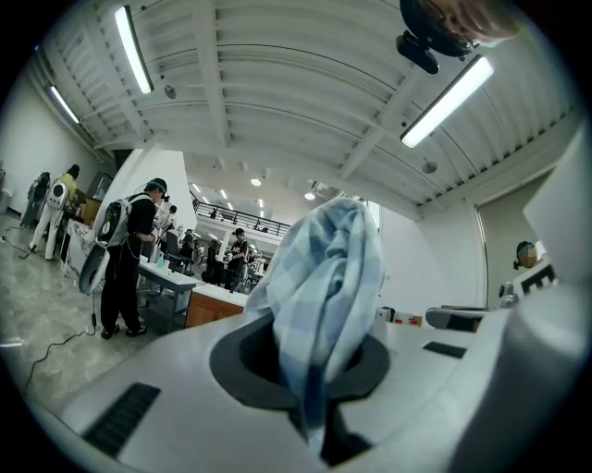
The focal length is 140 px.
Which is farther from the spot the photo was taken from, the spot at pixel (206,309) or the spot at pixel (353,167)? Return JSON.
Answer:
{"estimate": "spot at pixel (353,167)"}
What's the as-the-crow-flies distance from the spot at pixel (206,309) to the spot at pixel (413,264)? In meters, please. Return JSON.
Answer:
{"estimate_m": 3.55}
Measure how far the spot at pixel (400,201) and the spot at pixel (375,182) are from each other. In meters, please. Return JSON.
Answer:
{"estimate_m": 0.72}
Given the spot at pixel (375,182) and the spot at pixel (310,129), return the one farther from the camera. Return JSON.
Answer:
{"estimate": "spot at pixel (375,182)"}
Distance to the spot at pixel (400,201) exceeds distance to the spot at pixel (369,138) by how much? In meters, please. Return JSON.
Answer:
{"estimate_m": 0.97}
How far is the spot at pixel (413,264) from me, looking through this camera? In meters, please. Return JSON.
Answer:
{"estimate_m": 2.39}
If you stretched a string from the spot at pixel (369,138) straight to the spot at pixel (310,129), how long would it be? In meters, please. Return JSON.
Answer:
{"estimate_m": 0.77}
